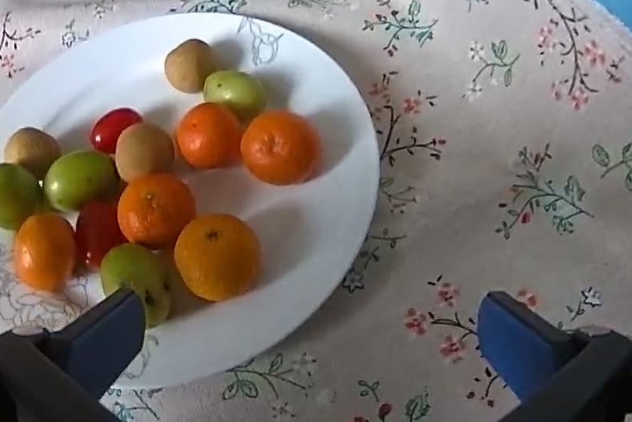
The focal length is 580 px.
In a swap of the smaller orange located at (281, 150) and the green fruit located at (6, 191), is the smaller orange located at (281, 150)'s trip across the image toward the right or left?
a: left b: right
a
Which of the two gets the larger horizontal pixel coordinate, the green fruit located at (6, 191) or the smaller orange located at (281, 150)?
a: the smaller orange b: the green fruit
a
